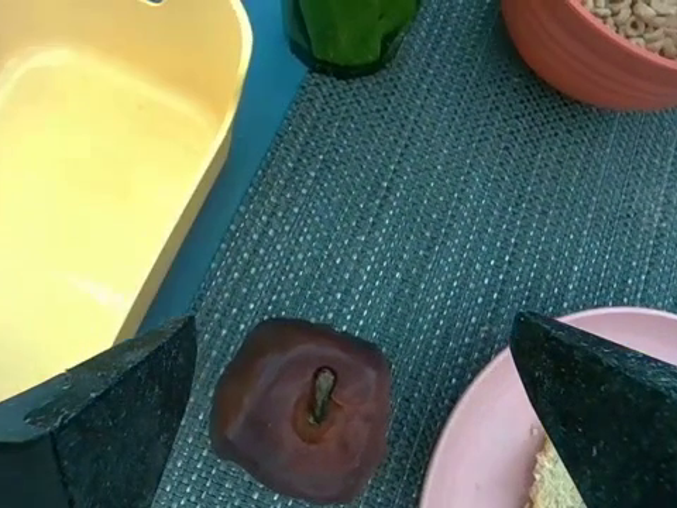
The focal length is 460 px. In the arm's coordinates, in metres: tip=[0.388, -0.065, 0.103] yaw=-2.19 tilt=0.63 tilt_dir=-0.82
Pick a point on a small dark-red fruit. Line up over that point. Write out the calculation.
Small dark-red fruit: at (303, 407)
Spot straight below the gripper: (335, 348)
Offset right in the image ≈ -0.011 m
Offset up in the image ≈ -0.018 m
Image right, in the arm's axes = (cos(yaw), sin(yaw)) = (cos(-2.19), sin(-2.19)) = (-0.580, -0.814)
Image up, in the arm's axes = (-sin(yaw), cos(yaw)) = (0.814, -0.580)
Move = offset right × image right + offset up × image up = -0.011 × (-0.580, -0.814) + (-0.018) × (0.814, -0.580) = (-0.008, 0.019) m
New position = tip + move = (0.388, -0.065) + (-0.008, 0.019) = (0.380, -0.046) m
Distance to move = √((-0.008)² + 0.019²) = 0.021 m
Lined up before the move (within 0.02 m)? 0.021 ≥ 0.02, so no
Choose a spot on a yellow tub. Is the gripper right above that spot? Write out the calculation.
Yellow tub: at (50, 199)
Spot straight below the gripper: (335, 348)
Offset right in the image ≈ -0.125 m
Offset up in the image ≈ 0.074 m
Image right, in the arm's axes = (cos(yaw), sin(yaw)) = (cos(-2.19), sin(-2.19)) = (-0.580, -0.814)
Image up, in the arm's axes = (-sin(yaw), cos(yaw)) = (0.814, -0.580)
Move = offset right × image right + offset up × image up = -0.125 × (-0.580, -0.814) + 0.074 × (0.814, -0.580) = (0.133, 0.059) m
New position = tip + move = (0.388, -0.065) + (0.133, 0.059) = (0.521, -0.006) m
Distance to move = √(0.133² + 0.059²) = 0.145 m
Lined up (within 0.02 m)? 0.145 ≥ 0.02, so no
